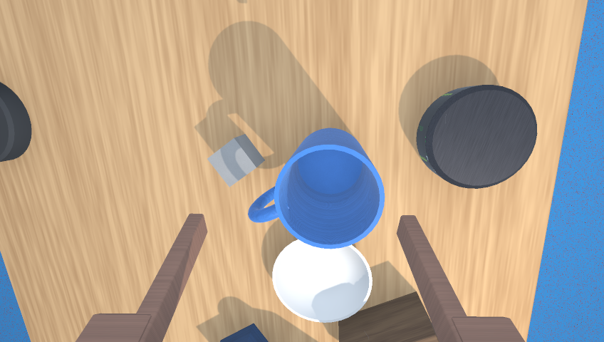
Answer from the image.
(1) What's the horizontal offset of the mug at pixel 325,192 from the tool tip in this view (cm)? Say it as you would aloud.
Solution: Right by two centimetres
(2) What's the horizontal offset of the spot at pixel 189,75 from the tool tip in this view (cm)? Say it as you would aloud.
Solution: Left by eleven centimetres
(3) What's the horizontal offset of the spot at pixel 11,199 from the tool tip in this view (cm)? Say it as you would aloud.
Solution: Left by thirty-four centimetres
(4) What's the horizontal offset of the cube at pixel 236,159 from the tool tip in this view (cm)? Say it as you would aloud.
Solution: Left by six centimetres
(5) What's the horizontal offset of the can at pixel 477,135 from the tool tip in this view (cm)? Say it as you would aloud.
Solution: Right by fourteen centimetres
